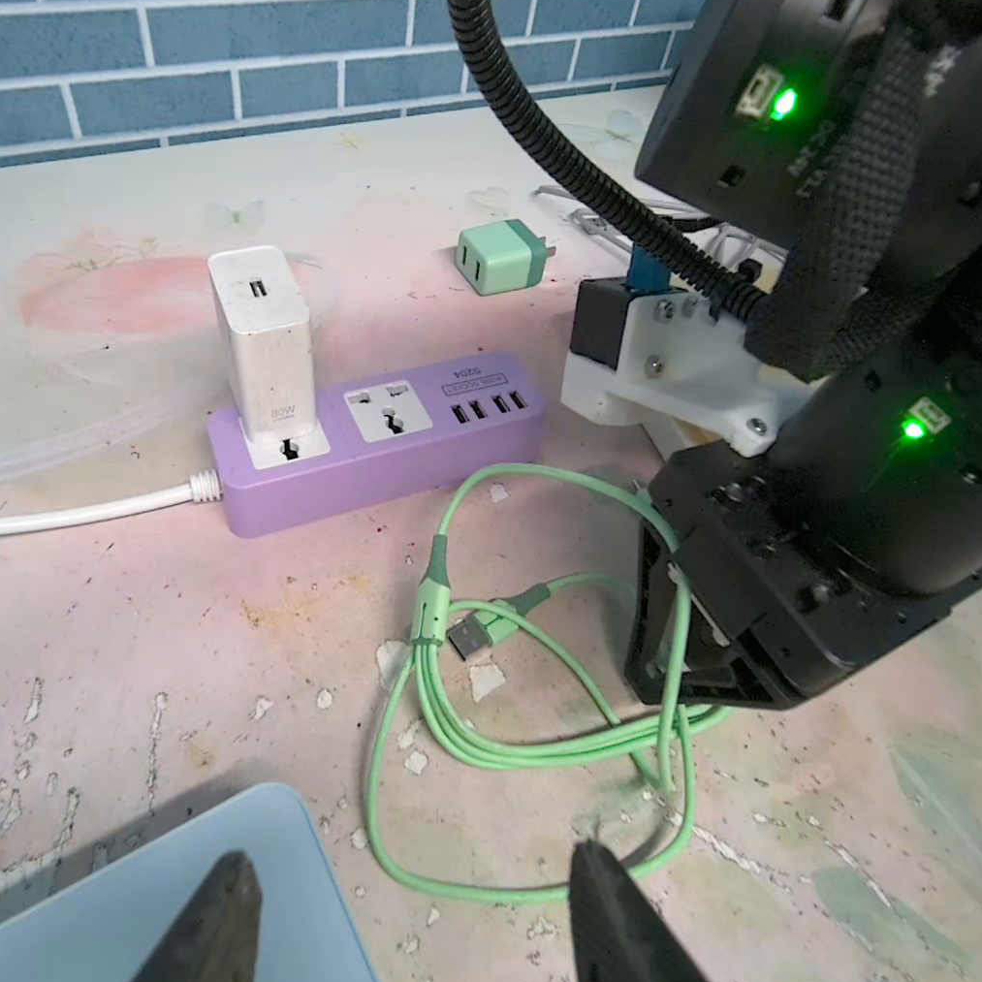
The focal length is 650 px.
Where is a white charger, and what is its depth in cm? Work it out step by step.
Location: (262, 308)
Endpoints: (228, 362), (311, 346)
Span in pixels = √((311 - 228)² + (362 - 346)²) = 85 px
Actual span ≈ 3.3 cm
Distance = focal length × actual span / span in pixels = 650 × 3.3 / 85 = 25.2 cm
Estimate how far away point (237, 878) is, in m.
0.086
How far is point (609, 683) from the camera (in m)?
0.257
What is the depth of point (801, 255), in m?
0.105
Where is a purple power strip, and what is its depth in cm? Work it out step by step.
Location: (481, 401)
Endpoints: (369, 379), (394, 498)
Span in pixels = √((394 - 369)² + (498 - 379)²) = 122 px
Actual span ≈ 5.5 cm
Distance = focal length × actual span / span in pixels = 650 × 5.5 / 122 = 29.3 cm
